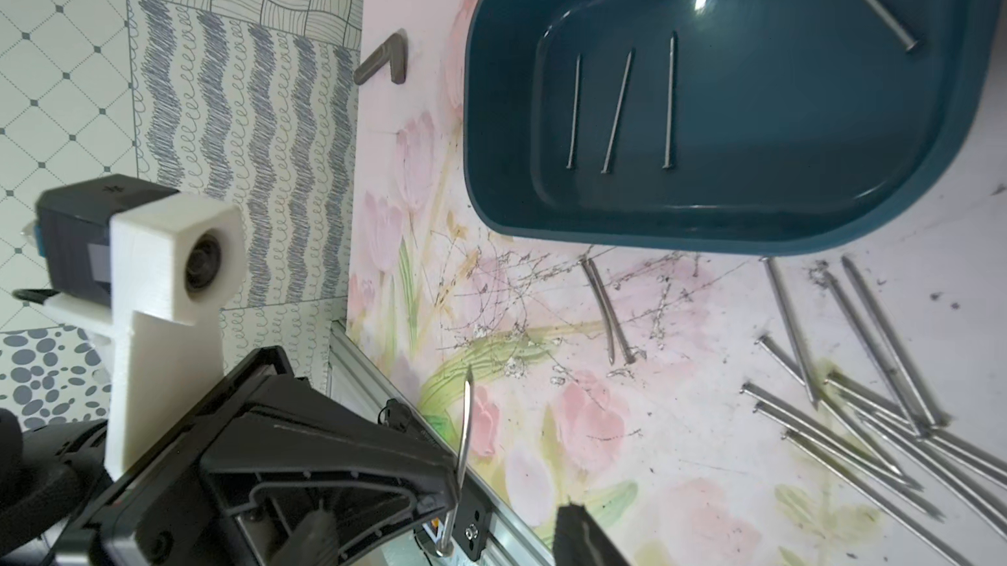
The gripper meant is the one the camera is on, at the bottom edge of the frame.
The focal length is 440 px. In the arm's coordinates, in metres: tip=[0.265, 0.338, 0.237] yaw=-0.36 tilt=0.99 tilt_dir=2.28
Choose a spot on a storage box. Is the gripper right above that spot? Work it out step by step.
Storage box: at (506, 127)
Where the gripper would land: (786, 376)
Gap right in the image ≈ -0.170 m
Gap up in the image ≈ 0.152 m
Image right, in the arm's axes = (cos(yaw), sin(yaw)) = (cos(-0.36), sin(-0.36)) = (0.936, -0.352)
Image up, in the arm's axes = (-sin(yaw), cos(yaw)) = (0.352, 0.936)
Move = gap right × image right + gap up × image up = -0.170 × (0.936, -0.352) + 0.152 × (0.352, 0.936) = (-0.106, 0.202) m
Goal = tip + move = (0.265, 0.338) + (-0.106, 0.202) = (0.159, 0.540) m
Length of the move = √((-0.106)² + 0.202²) = 0.228 m
Lined up (within 0.02 m)? 0.228 ≥ 0.02, so no
